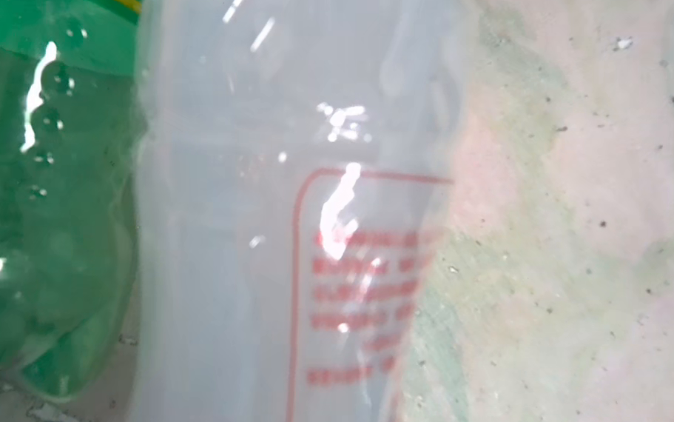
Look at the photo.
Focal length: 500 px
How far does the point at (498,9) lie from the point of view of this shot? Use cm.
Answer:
15.9 centimetres.
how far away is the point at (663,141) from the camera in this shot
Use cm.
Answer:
17.5 centimetres.
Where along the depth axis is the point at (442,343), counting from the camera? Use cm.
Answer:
15.6 centimetres.
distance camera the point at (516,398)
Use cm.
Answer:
16.3 centimetres.
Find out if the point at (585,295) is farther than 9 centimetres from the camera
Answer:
Yep.
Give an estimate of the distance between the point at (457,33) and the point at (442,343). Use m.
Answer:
0.083 metres.
